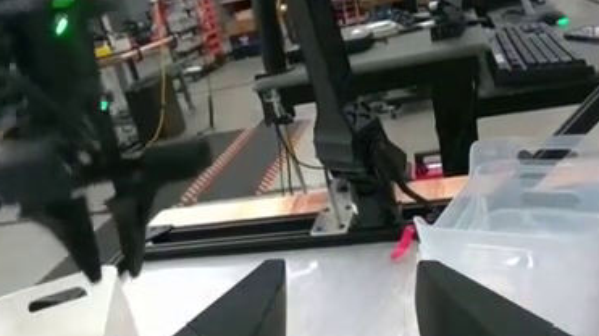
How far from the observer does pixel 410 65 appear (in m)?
1.043

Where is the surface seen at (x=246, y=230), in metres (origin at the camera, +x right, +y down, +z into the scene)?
(-0.079, 0.092, 0.772)

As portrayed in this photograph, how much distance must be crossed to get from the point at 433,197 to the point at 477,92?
38.8cm

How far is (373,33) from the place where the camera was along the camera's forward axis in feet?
3.957

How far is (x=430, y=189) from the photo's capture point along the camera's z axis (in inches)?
28.82

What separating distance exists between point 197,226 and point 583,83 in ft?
2.251

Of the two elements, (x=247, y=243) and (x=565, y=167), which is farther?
(x=247, y=243)

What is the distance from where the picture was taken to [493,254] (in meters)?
0.387

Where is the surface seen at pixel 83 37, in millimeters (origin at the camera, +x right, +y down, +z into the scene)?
(-152, -91, 371)

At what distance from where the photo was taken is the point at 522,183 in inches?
21.11

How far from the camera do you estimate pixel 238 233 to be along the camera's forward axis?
0.777 metres

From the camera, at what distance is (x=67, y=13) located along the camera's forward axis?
362 millimetres

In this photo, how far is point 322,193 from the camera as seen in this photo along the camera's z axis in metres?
0.820

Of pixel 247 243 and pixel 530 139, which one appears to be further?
pixel 247 243

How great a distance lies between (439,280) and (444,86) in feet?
3.253

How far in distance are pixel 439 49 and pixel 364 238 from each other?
50.7cm

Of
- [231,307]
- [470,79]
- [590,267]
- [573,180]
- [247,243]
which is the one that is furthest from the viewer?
[470,79]
